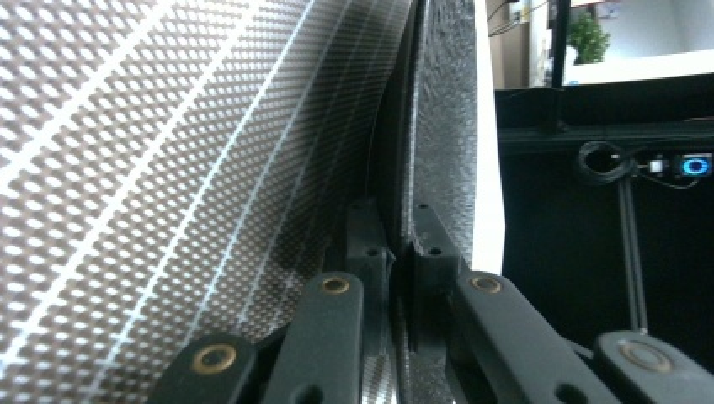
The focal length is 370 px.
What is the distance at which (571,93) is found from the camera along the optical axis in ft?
4.41

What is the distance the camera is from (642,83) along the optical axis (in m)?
1.24

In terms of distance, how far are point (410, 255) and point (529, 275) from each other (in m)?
1.47

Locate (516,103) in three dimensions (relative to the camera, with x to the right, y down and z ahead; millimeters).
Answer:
(636, -396, 1457)

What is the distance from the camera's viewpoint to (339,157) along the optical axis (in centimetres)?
10.7

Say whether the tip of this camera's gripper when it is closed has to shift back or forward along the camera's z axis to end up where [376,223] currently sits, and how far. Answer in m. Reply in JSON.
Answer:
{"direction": "back", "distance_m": 0.020}

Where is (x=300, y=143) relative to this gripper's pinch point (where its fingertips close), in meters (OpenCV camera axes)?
(-0.025, -0.024, -0.013)

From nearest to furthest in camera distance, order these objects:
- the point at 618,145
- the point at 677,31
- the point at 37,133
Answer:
the point at 37,133 < the point at 618,145 < the point at 677,31

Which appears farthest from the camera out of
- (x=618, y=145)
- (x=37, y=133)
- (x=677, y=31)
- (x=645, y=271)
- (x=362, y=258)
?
(x=677, y=31)

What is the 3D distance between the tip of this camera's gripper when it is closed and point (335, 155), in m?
0.03

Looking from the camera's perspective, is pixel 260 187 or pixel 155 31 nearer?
pixel 155 31

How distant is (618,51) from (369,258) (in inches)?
152.40

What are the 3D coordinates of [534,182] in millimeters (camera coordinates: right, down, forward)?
(720, -80, 1478)

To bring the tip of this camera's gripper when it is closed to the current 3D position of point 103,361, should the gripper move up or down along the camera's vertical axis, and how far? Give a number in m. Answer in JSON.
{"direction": "down", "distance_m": 0.017}

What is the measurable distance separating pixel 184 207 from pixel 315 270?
0.04 meters

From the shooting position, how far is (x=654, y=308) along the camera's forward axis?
1.18m

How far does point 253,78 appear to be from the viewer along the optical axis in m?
0.08

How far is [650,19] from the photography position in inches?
118.28

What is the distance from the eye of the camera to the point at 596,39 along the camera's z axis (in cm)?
285.1

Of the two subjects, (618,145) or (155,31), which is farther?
(618,145)

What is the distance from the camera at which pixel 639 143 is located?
4.248 ft

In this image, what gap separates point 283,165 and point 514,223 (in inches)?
59.72

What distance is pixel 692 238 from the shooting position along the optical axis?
119.9 centimetres

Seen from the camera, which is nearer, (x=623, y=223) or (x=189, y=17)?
(x=189, y=17)

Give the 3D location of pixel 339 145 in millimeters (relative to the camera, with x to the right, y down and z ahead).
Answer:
(-6, -18, 117)

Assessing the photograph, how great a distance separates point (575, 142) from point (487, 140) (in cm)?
114.3

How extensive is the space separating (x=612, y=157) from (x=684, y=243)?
365 mm
